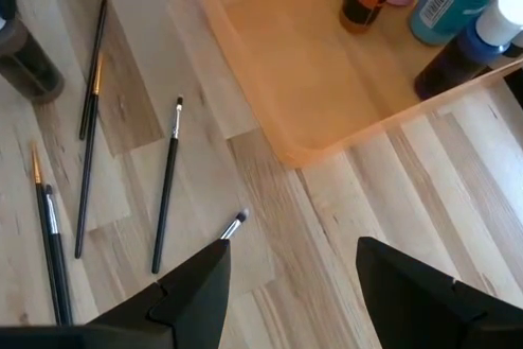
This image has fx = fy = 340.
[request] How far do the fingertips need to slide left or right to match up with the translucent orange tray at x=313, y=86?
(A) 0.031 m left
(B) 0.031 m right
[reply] (B) 0.031 m right
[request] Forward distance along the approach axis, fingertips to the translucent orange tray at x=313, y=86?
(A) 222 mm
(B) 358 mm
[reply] (A) 222 mm
